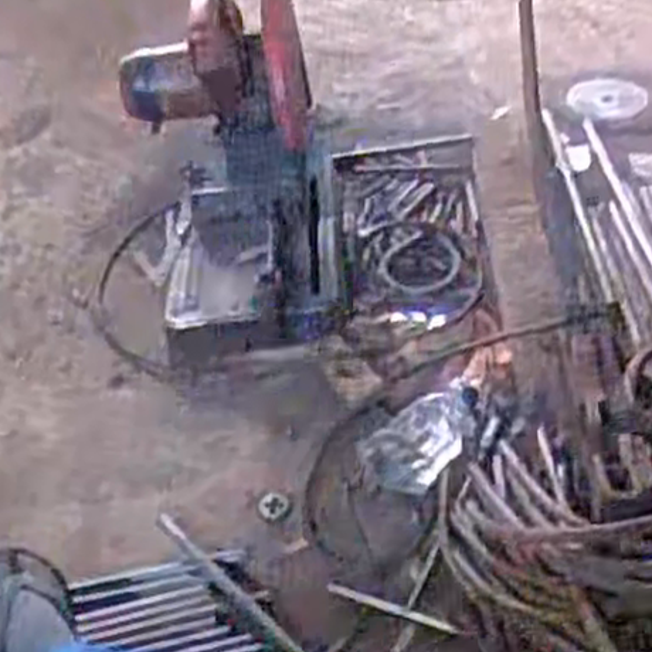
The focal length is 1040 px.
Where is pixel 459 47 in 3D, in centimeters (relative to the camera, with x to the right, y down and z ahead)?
(27.7, -57.4, 214.5)

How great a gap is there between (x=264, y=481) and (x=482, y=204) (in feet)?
1.806

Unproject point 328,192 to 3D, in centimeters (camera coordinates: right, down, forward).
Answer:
(0.4, -22.0, 171.7)

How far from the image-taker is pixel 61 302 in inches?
63.73

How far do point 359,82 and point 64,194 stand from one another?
0.585 meters

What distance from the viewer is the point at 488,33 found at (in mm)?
2204

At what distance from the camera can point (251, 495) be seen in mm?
1272

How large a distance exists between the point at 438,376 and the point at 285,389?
0.674 feet

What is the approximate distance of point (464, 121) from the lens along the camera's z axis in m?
1.840

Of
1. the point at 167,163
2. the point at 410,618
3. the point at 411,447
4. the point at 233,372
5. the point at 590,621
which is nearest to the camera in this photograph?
the point at 590,621

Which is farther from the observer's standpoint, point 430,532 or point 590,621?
point 430,532

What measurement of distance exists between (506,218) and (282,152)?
0.366 metres

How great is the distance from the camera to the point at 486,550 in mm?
1096

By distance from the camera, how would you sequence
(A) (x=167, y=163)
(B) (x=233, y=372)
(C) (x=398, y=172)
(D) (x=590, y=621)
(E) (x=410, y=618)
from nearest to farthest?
(D) (x=590, y=621) → (E) (x=410, y=618) → (B) (x=233, y=372) → (C) (x=398, y=172) → (A) (x=167, y=163)

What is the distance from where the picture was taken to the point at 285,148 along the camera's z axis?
1.623 metres

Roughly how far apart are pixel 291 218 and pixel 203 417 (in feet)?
1.517

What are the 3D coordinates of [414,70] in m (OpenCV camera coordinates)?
(0.174, -0.500, 2.040)

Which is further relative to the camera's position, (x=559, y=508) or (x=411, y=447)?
(x=411, y=447)

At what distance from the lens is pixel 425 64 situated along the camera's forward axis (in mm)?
2070

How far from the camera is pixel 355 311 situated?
58.95 inches

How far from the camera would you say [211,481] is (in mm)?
1305

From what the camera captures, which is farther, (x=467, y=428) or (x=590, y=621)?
(x=467, y=428)

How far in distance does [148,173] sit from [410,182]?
567 mm
